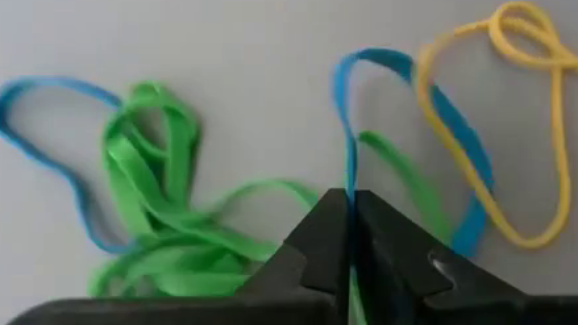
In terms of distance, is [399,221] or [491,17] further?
[491,17]

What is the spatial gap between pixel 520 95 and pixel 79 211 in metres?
0.142

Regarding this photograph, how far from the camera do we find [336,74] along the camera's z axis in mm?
134

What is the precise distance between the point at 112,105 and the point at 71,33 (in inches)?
1.28

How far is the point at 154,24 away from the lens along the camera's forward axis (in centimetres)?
14.6

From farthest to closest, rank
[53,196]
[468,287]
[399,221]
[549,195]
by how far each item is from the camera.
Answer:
[53,196]
[549,195]
[399,221]
[468,287]

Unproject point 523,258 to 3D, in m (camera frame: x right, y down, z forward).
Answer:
(0.067, 0.027, 0.120)

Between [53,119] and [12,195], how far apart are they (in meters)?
0.028

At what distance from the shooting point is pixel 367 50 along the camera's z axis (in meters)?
0.134

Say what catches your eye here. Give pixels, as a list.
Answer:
- green band (393, 165)
- yellow band (557, 94)
- blue band (346, 165)

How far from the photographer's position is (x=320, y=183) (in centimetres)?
13.0

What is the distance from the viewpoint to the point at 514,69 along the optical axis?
0.127 m

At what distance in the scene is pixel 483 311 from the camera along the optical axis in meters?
0.040

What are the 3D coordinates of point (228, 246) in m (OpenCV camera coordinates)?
(-0.018, 0.025, 0.129)

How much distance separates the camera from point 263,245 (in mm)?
130

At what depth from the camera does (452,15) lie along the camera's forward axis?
0.433 feet

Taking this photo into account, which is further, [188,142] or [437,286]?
[188,142]

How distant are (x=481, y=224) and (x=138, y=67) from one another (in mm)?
120
